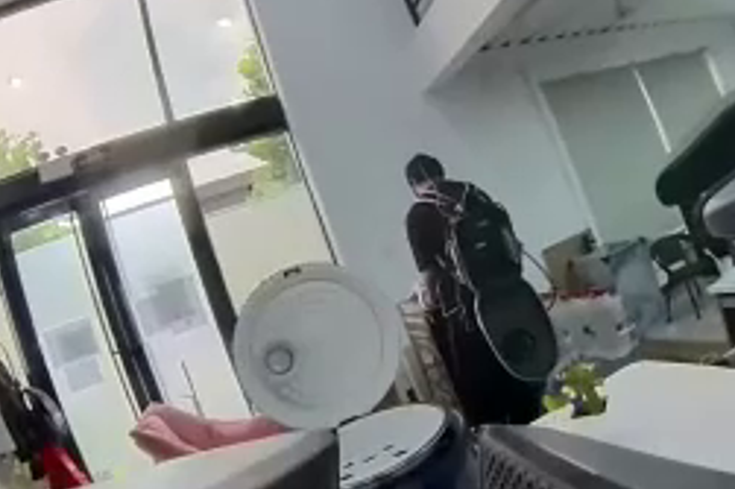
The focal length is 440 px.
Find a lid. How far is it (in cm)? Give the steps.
Pixel: (317, 341)
Edge pixels: (256, 406), (372, 290)
Size in pixels = sqrt((372 - 256)^2 + (406 - 290)^2) = 164 px
Actual size: about 26.7 cm
Depth = focal length * actual size / size in pixels = 440 * 26.7 / 164 = 71.6 cm
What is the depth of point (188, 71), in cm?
346.1
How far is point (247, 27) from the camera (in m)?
3.679
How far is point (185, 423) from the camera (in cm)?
199.0
